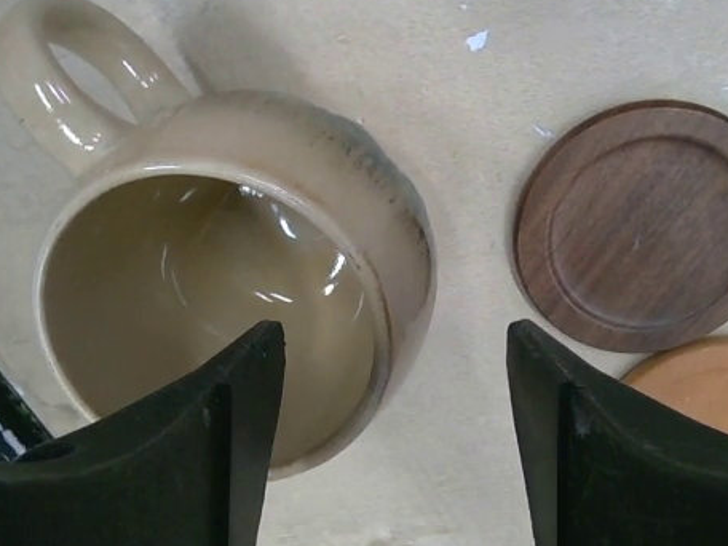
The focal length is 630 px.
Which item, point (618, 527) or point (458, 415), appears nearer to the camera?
point (618, 527)

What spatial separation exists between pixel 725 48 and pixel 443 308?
12.7 centimetres

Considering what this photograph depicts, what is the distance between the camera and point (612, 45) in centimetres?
19.2

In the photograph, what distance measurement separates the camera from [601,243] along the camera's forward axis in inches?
8.28

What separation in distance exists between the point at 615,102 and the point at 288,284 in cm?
12.7

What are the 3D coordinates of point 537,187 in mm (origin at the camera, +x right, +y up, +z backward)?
(57, 28, -205)

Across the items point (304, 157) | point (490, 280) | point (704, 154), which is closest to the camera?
point (304, 157)

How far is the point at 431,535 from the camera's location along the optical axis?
0.902 feet

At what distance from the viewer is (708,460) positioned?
0.216 ft

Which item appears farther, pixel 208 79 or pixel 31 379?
pixel 31 379

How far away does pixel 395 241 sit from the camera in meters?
0.148

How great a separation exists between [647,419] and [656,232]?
139 mm

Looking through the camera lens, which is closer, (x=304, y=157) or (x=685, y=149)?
(x=304, y=157)

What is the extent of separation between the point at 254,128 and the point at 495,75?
0.093 meters

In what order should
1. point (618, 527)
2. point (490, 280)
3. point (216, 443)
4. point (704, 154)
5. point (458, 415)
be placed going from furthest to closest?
1. point (458, 415)
2. point (490, 280)
3. point (704, 154)
4. point (216, 443)
5. point (618, 527)

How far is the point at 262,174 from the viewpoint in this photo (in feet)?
0.435

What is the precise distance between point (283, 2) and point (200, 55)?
3.3 cm

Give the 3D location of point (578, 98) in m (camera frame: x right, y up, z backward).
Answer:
(0.070, 0.057, -0.199)

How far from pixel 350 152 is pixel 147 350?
0.272 feet

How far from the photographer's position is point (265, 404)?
0.129m

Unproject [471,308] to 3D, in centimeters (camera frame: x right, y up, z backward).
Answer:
(4.0, -1.3, -23.2)

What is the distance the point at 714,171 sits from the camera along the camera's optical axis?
0.196 meters

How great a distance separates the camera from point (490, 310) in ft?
0.759
